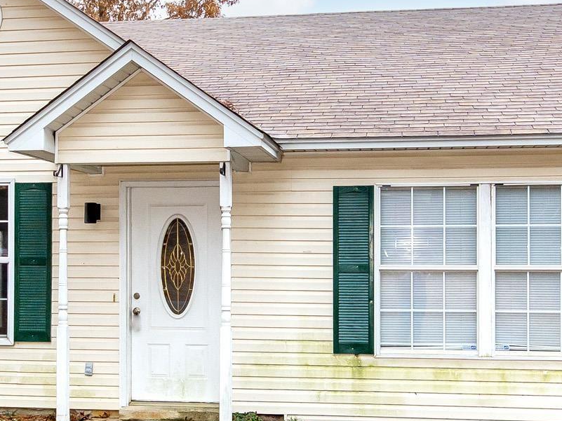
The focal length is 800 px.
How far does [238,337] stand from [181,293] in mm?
786

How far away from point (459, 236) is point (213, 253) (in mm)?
2492

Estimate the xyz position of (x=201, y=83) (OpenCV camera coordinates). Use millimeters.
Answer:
(-932, -1492, 9381)

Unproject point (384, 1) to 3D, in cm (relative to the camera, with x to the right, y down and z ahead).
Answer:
(244, -492, 1899)

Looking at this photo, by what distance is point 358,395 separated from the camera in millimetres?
7909

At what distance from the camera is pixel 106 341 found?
8.27 meters

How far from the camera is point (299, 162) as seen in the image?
8084 millimetres

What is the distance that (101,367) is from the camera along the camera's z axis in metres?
8.25

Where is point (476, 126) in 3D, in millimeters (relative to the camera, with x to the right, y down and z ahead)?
(1878, -806, 7721)

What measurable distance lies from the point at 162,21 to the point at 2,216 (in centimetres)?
498

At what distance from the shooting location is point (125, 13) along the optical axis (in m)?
21.4

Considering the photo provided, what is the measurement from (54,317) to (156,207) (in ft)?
5.11

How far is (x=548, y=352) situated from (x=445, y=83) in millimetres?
3127

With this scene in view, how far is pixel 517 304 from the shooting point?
778cm

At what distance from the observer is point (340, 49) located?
34.0 feet

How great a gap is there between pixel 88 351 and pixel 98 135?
2396mm

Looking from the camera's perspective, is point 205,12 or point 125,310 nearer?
point 125,310

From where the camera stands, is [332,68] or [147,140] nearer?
[147,140]

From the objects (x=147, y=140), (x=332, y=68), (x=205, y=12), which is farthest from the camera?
(x=205, y=12)

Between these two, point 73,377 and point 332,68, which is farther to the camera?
point 332,68

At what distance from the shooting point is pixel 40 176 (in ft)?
27.5

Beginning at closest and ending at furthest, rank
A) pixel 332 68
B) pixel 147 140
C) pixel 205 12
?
pixel 147 140 < pixel 332 68 < pixel 205 12

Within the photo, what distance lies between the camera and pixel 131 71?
7.25 meters
